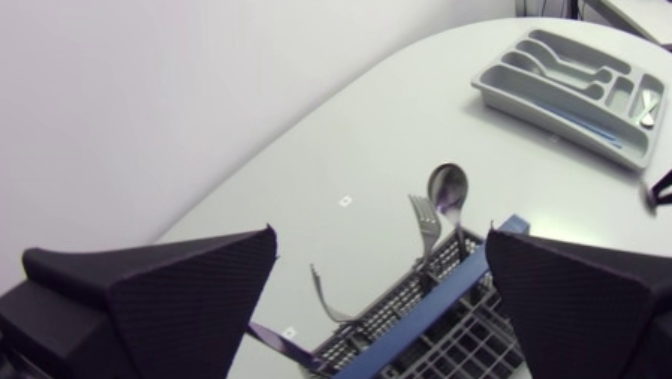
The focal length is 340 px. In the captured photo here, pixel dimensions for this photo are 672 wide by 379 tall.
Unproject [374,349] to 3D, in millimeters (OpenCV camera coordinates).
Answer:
(21, 100, 194)

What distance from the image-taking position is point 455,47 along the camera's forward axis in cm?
76.3

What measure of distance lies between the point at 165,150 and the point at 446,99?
0.579m

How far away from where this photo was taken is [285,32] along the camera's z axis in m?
0.649

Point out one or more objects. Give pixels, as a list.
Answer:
- grey organizer (573,83)
- basket (431,333)

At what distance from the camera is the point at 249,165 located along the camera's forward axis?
71.5cm

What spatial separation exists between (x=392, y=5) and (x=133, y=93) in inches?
25.68

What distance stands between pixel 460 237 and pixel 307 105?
0.548 metres

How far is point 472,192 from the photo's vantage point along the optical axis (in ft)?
1.613

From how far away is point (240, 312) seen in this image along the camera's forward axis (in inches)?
3.36

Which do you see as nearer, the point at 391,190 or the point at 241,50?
the point at 391,190

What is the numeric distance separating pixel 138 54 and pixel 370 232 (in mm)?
502

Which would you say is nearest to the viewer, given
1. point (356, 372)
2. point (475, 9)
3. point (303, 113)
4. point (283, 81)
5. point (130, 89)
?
point (356, 372)

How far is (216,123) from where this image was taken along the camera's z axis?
65.8cm

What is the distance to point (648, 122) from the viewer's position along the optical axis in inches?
16.29

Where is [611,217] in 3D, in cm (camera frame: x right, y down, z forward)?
(39.0, 5.5, 37.0)

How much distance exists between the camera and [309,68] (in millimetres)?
730

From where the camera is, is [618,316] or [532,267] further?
[532,267]
